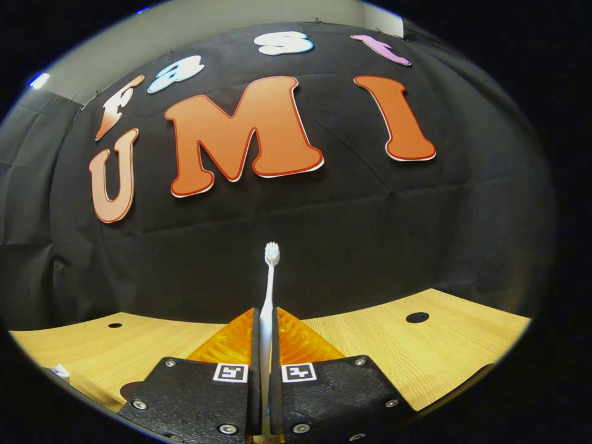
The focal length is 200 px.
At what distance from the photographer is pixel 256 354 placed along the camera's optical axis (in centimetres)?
7.6

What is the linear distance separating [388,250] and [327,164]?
26.9 cm

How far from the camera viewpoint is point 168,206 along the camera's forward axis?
16.50 inches

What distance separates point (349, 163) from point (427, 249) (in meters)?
0.33

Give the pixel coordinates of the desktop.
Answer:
(421,357)

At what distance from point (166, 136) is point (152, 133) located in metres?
0.06

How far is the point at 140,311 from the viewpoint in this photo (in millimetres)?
465

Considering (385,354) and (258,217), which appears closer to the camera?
(385,354)

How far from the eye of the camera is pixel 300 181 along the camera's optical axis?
16.41 inches

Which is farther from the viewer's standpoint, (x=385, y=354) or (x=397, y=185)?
(x=397, y=185)

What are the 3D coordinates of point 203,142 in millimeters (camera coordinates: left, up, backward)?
(207, 216, -394)

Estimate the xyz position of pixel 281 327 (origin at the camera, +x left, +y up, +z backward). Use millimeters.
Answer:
(6, -76, -109)

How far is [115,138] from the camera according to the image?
385 millimetres

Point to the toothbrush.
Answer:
[269,277]

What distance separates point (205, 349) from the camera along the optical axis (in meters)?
0.07

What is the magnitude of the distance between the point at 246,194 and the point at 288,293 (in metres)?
0.28

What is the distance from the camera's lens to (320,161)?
1.338 feet

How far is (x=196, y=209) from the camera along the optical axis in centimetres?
42.2

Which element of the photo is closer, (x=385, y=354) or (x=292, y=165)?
(x=385, y=354)
